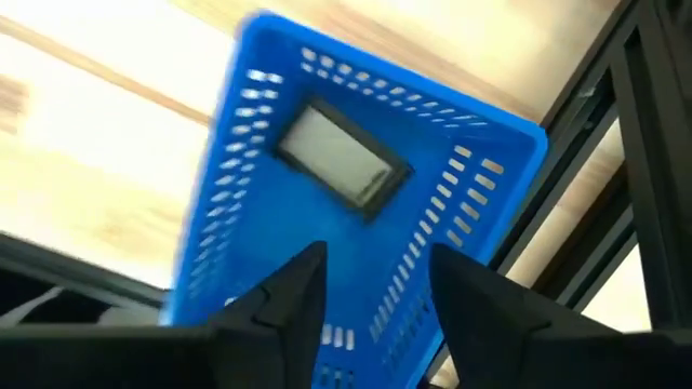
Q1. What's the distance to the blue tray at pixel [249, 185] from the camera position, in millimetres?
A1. 178 millimetres

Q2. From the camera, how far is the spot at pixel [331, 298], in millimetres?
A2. 205 millimetres

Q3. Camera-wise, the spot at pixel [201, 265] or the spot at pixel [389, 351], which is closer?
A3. the spot at pixel [201, 265]

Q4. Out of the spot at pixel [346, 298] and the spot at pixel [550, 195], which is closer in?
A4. the spot at pixel [550, 195]

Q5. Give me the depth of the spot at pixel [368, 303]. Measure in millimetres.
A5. 207 millimetres

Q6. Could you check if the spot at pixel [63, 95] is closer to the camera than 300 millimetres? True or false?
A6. true

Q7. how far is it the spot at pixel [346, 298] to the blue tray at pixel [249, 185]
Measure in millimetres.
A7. 87 millimetres

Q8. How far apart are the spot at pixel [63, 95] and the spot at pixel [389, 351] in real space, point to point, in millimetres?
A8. 203 millimetres

